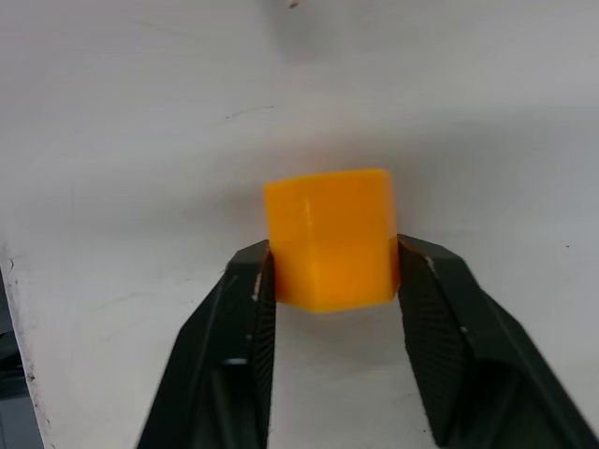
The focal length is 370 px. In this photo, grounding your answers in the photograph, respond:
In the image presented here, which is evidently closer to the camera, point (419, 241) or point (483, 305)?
point (483, 305)

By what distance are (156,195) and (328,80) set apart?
56 mm

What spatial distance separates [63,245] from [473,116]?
0.386 ft

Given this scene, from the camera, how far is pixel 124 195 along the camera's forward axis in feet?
0.32

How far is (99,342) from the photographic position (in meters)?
0.10

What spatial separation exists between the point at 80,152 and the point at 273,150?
0.05 metres

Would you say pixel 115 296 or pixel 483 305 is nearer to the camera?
pixel 483 305

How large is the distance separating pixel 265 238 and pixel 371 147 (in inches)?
1.49

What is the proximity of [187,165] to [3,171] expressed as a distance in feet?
0.16

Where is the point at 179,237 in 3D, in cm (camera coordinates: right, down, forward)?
(-3.3, 0.4, 9.9)

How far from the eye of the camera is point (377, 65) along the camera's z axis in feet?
0.32

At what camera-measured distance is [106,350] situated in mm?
100

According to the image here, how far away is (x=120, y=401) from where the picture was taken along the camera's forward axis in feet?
0.33

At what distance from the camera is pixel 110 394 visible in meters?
0.10

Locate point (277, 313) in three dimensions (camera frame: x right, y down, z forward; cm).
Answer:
(-0.6, 2.4, 9.6)

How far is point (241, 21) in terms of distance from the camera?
0.319ft

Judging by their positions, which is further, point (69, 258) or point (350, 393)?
point (69, 258)

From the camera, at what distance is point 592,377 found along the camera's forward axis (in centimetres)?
10.3

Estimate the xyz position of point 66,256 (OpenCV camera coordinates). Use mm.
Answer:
(-64, 10, 99)

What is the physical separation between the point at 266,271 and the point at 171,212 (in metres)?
0.04

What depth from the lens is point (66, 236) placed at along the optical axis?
0.323 ft
